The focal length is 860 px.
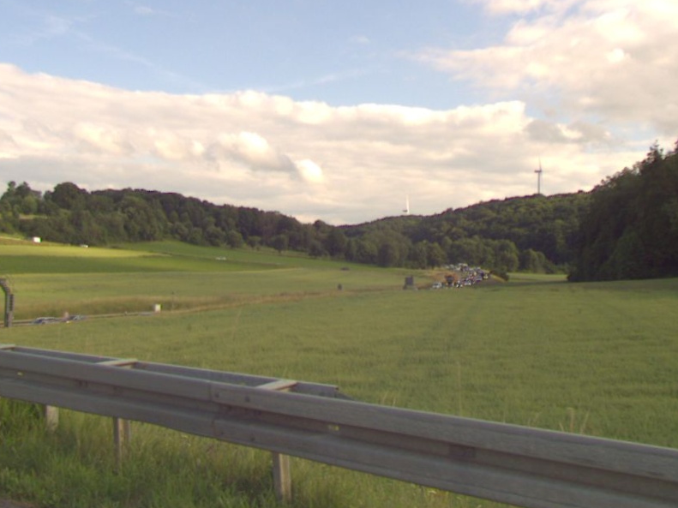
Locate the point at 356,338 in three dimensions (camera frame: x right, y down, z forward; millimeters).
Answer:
(1262, 6320, 66361)

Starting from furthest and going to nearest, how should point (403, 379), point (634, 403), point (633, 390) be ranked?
point (403, 379) → point (633, 390) → point (634, 403)

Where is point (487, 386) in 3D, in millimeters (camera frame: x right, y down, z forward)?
(7173, 6296, 42533)

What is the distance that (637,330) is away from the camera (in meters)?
72.9

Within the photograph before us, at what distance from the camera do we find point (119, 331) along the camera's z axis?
78.8 meters

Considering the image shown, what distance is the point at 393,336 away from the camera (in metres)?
68.4

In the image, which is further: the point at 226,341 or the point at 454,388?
the point at 226,341

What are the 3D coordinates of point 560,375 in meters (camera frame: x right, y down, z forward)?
(12.20, 6.52, 48.46)

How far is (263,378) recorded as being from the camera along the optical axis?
45231mm

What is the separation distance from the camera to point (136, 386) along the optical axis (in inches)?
1656

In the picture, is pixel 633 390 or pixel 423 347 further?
pixel 423 347

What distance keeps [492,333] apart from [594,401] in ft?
101

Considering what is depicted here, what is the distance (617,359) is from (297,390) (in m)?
22.5

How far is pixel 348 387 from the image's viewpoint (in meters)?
42.1

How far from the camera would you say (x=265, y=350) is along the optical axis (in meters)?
57.0

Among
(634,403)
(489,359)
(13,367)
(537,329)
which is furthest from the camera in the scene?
(537,329)

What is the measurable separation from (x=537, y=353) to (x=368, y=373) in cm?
1450

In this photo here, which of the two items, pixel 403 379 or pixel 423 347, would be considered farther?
pixel 423 347

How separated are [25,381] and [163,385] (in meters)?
7.30

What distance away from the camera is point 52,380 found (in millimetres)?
43795

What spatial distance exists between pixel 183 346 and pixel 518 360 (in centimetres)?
2310

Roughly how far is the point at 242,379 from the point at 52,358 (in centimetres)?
1823

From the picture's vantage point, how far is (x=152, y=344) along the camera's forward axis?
204 feet
